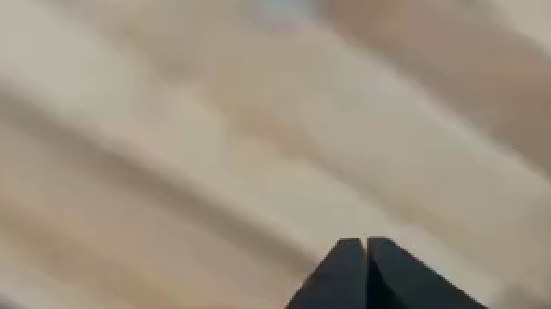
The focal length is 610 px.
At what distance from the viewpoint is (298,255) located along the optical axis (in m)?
0.278

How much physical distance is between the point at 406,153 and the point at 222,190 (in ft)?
0.271

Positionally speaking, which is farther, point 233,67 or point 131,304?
point 131,304

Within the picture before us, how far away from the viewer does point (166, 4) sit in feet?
0.778

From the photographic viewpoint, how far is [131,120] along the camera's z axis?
0.829 feet

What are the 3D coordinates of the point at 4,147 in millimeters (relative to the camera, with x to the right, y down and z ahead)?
(-111, -3, 255)

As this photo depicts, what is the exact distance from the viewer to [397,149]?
0.262 meters

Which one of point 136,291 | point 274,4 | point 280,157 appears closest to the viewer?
point 274,4

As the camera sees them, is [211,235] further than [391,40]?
Yes

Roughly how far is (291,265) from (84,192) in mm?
97

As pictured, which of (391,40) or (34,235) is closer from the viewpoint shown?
(391,40)

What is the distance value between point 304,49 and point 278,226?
0.264 ft

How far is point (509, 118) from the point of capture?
259 mm

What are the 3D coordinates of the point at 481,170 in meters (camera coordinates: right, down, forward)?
(0.094, 0.007, 0.267)

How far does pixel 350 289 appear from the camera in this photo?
0.082 m

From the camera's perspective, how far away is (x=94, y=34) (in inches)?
9.45

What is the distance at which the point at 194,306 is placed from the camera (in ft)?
0.936

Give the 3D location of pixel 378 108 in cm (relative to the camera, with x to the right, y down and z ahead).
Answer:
(4.5, -2.0, 25.5)

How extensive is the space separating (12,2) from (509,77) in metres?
0.203

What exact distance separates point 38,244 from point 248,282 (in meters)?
0.094

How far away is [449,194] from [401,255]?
0.609ft

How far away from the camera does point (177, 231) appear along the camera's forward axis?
27.1 centimetres

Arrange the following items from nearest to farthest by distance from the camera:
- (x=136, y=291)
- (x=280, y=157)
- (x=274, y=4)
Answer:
(x=274, y=4) → (x=280, y=157) → (x=136, y=291)
